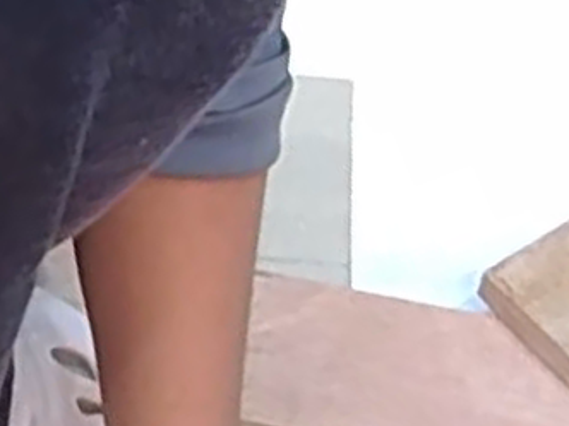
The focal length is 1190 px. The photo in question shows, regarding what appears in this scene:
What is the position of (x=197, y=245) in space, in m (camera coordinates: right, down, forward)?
(-0.026, 0.010, 0.358)

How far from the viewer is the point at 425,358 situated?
0.54 meters

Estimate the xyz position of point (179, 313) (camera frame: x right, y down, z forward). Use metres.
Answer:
(-0.032, 0.030, 0.359)

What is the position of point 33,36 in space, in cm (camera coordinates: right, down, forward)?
(-3.2, -2.2, 15.0)

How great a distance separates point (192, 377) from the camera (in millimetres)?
360

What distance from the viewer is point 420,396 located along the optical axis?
53.0 cm

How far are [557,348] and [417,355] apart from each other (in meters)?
0.06

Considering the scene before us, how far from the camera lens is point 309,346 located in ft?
1.78

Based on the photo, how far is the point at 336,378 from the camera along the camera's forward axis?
1.749 ft

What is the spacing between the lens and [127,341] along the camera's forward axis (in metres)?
0.36

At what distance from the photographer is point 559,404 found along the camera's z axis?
537 millimetres

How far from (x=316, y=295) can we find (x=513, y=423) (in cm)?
10.8

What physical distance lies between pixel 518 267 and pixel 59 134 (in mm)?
423

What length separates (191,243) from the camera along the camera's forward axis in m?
0.36

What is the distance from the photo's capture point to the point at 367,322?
55.8 centimetres
